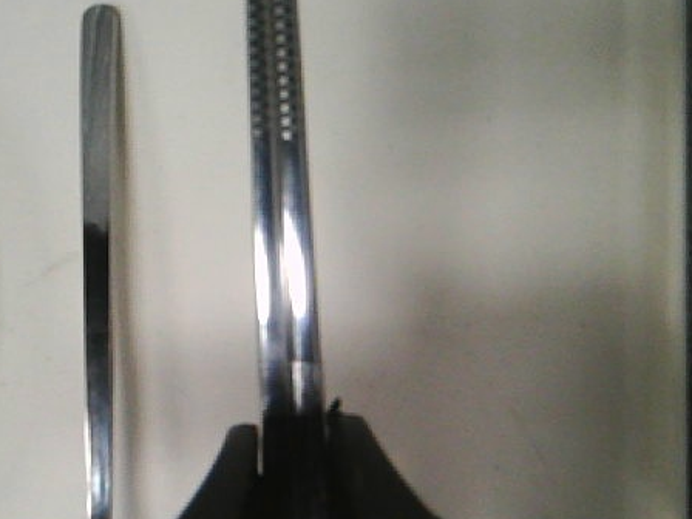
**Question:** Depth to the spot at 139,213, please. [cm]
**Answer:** Its depth is about 18.0 centimeters.

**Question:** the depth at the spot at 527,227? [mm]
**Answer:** 168 millimeters, roughly.

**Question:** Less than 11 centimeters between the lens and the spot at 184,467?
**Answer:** No.

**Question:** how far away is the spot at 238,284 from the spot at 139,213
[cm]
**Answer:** They're about 3.0 centimeters apart.

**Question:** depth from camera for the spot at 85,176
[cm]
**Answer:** Looks like 18.2 centimeters.

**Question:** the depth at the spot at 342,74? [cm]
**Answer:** Roughly 17.6 centimeters.

